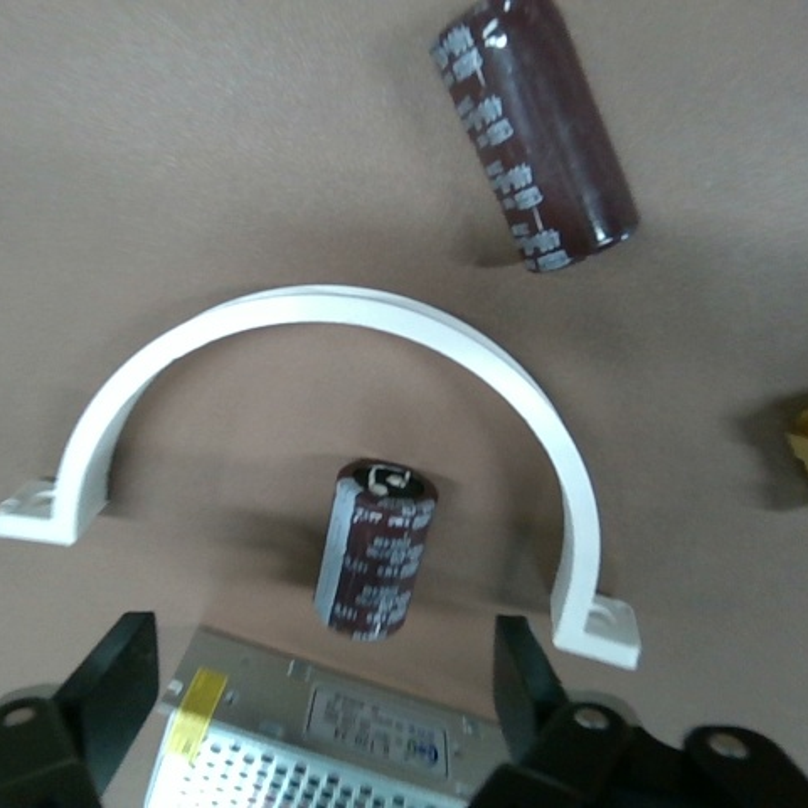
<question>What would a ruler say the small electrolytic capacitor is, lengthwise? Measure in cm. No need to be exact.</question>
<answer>Around 5 centimeters.</answer>
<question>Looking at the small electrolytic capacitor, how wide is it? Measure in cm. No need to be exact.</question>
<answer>Around 3 centimeters.</answer>
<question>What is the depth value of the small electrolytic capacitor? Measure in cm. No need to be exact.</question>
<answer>Around 18 centimeters.</answer>
